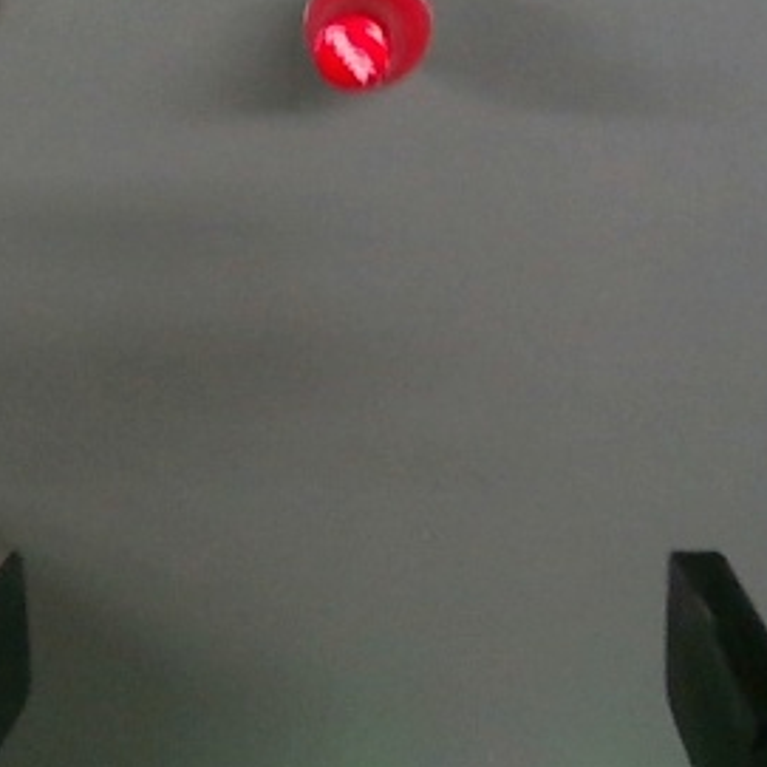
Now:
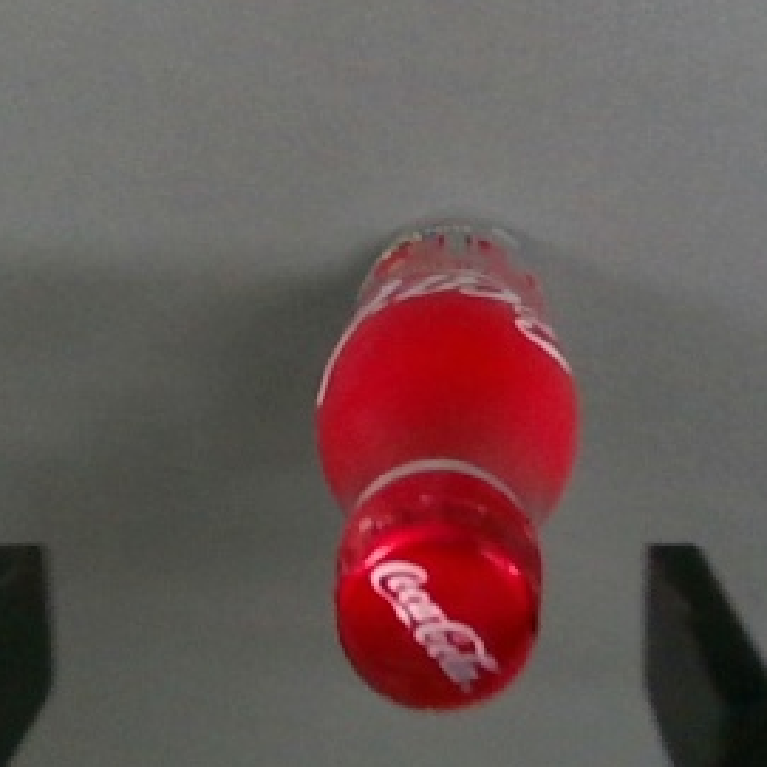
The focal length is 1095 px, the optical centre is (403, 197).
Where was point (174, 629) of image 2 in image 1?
[229, 209]
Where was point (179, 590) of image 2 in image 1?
[231, 185]
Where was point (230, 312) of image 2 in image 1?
[251, 17]
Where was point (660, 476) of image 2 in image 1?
[506, 102]
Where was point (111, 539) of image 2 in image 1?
[189, 157]
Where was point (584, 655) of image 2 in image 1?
[467, 211]
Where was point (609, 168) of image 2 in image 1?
out of view
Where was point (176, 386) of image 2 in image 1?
[222, 63]
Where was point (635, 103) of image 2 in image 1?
out of view
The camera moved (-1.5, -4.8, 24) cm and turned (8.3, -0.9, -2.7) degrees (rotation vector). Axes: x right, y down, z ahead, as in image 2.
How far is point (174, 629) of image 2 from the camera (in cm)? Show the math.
Match in image 1: (229, 209)
Lens distortion: small
With the camera's turn undone = (229, 209) rotated by (-8.3, 0.9, 2.7) degrees = (241, 361)
Disparity in y = 361 - 629 = -268 px
Pixels from centre = 361 - 197 = 164 px
Depth = (focal length * move down - pixels from centre * move ahead) / disparity = (1095 * (-4.8) - 164 * 24) / (-268) = (-5256 - 3936) / (-268) = -9192 / (-268) = 34.3 cm
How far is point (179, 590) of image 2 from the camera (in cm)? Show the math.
Match in image 1: (231, 185)
Lens distortion: small
With the camera's turn undone = (231, 185) rotated by (-8.3, 0.9, 2.7) degrees = (244, 337)
Disparity in y = 337 - 590 = -253 px
Pixels from centre = 337 - 197 = 140 px
Depth = (focal length * move down - pixels from centre * move ahead) / disparity = (1095 * (-4.8) - 140 * 24) / (-253) = (-5256 - 3360) / (-253) = -8616 / (-253) = 34.1 cm
